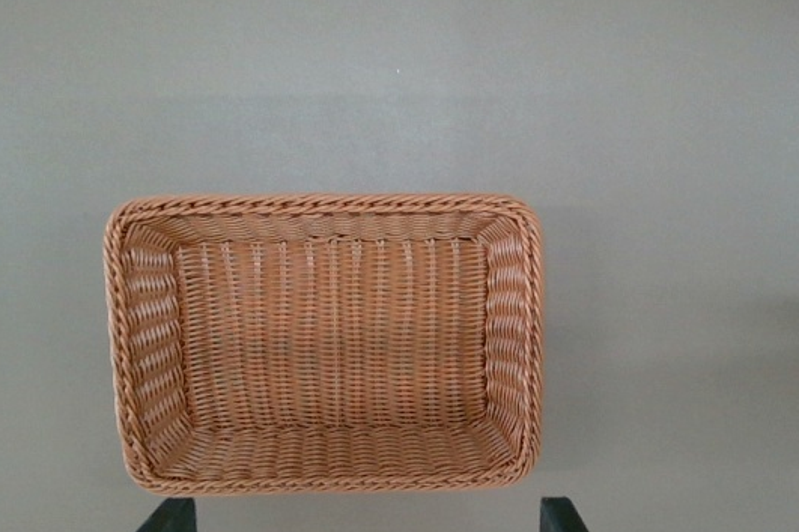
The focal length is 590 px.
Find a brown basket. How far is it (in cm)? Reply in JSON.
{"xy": [309, 343], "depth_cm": 51.6}
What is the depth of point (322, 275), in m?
0.509
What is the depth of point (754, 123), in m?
0.517
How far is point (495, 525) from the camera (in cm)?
54.2
